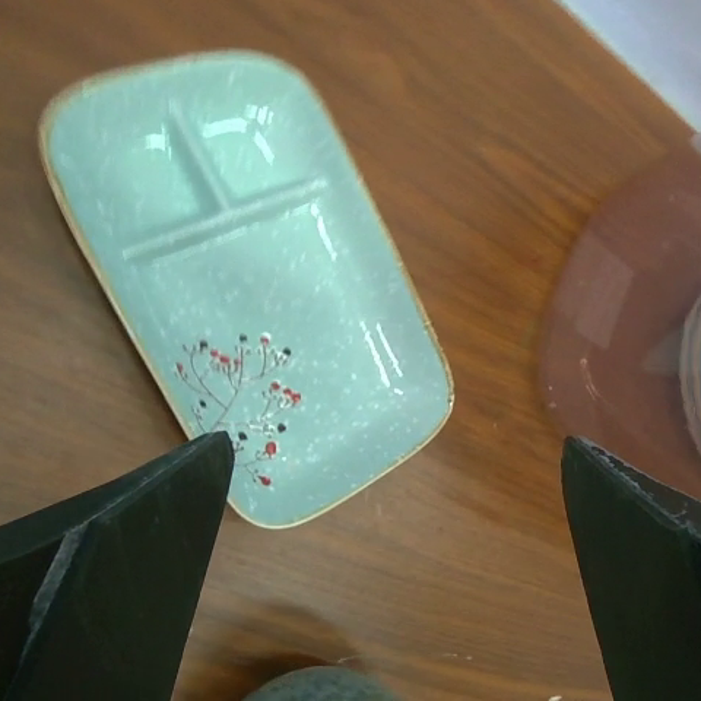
- Is the mint dish @ column 241, row 278 too wide for the robot's fingers, which open to 12 in?
= No.
- which direction does the mint dish @ column 241, row 278 need to be dragged to reach the bin @ column 650, row 322, right or left?
= right
- From the camera's viewpoint, does the bin @ column 650, row 322 sit closer or farther than the mint dish @ column 241, row 278?
= farther
